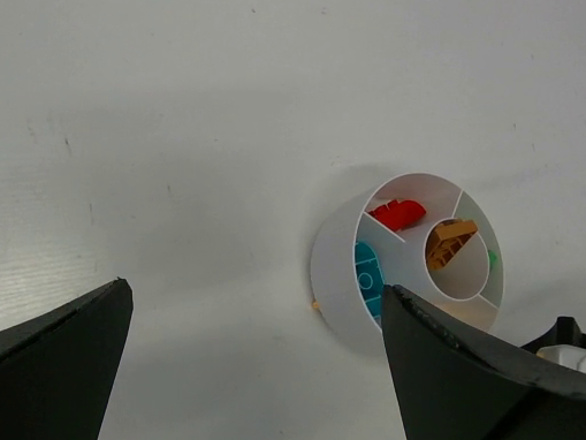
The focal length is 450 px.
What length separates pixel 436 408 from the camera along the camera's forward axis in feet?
0.329

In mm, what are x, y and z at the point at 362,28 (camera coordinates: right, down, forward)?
(75, -210, 504)

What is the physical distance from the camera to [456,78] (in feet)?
1.799

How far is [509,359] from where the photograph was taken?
0.085 meters

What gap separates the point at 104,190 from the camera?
1.159ft

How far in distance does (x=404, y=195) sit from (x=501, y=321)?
20.8 cm

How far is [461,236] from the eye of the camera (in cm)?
33.5

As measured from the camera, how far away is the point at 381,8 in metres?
0.524

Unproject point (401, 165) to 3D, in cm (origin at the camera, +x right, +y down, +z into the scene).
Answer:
(11.4, -5.7, 48.4)

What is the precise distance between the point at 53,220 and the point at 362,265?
241 mm

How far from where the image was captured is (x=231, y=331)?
37.1 cm

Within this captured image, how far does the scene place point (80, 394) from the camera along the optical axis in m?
0.107

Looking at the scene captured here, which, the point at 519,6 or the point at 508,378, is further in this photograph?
the point at 519,6

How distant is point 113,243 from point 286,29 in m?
0.275

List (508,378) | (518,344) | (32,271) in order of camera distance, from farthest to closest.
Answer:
(518,344)
(32,271)
(508,378)

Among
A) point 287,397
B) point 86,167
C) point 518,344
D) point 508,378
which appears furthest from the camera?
point 518,344

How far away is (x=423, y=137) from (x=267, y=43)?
19.6 cm

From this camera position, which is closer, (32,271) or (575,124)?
(32,271)

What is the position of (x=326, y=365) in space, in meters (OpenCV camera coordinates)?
(0.030, 0.130, 0.399)

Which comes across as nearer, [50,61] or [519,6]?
[50,61]

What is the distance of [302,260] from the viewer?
16.23 inches

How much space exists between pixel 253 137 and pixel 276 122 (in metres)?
0.030

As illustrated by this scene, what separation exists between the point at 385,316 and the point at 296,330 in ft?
0.840
